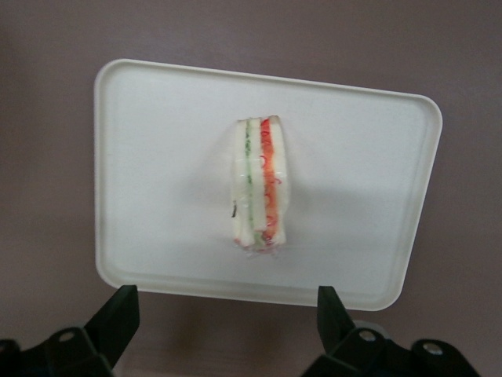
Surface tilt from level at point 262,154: 50°
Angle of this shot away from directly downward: 13°
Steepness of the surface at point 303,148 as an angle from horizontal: 0°
